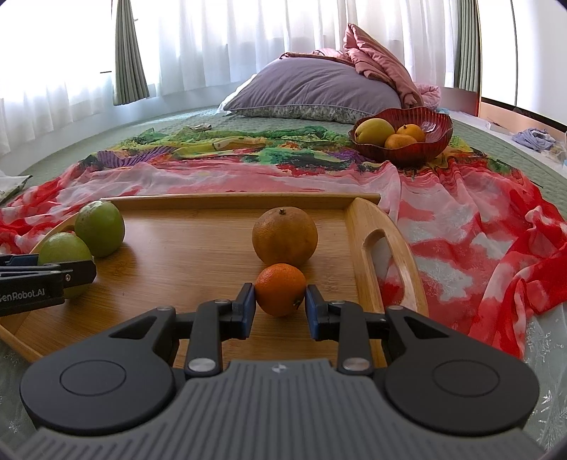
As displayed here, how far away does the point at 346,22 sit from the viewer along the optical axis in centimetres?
117.3

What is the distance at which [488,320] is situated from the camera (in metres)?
0.138

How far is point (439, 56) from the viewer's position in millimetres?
1176

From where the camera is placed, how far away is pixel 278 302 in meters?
0.135

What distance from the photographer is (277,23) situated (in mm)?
1231

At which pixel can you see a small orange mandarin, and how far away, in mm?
(280, 288), 134 mm

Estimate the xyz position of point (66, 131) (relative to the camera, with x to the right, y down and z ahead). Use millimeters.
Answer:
(-1189, -522, 1037)

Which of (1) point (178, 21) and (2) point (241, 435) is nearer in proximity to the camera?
(2) point (241, 435)

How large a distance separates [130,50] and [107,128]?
54.6 cm

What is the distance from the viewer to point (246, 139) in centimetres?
55.3

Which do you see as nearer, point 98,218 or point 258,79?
point 98,218

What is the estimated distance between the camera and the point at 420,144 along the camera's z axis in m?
0.382

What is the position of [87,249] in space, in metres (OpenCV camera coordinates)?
(-0.174, 0.022, 0.192)

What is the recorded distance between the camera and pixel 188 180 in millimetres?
403

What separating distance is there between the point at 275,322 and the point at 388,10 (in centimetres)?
178.7

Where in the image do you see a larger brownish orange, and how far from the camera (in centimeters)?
(284, 236), 19.2 centimeters

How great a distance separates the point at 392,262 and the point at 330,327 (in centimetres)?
13.8

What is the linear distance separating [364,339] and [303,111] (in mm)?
875

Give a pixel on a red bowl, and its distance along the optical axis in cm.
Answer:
(403, 155), 40.5 cm

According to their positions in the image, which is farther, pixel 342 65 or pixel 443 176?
pixel 342 65
